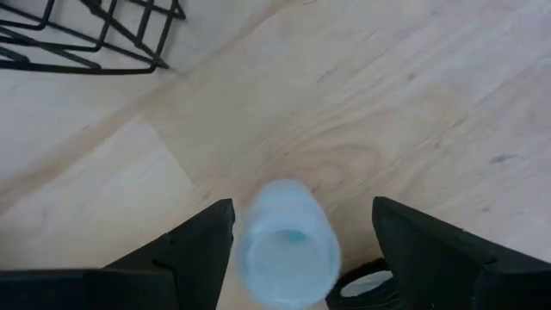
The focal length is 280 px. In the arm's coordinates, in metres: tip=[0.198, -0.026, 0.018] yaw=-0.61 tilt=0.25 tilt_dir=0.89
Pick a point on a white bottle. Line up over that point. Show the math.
White bottle: at (272, 269)
Going straight down, the gripper lands at: (303, 206)
Gap right in the picture ~ -0.013 m
Gap up in the picture ~ -0.019 m
Picture right, in the arm's axes = (cos(yaw), sin(yaw)) = (cos(-0.61), sin(-0.61)) = (0.820, -0.573)
Picture up, in the arm's axes = (-sin(yaw), cos(yaw)) = (0.573, 0.820)
Move = gap right * picture right + gap up * picture up = -0.013 * (0.820, -0.573) + (-0.019) * (0.573, 0.820) = (-0.022, -0.008) m
Goal = tip + move = (0.198, -0.026) + (-0.022, -0.008) = (0.176, -0.034) m
Distance to move = sqrt((-0.022)**2 + (-0.008)**2) = 0.023 m
Already lined up (within 0.02 m)? 0.023 >= 0.02, so no
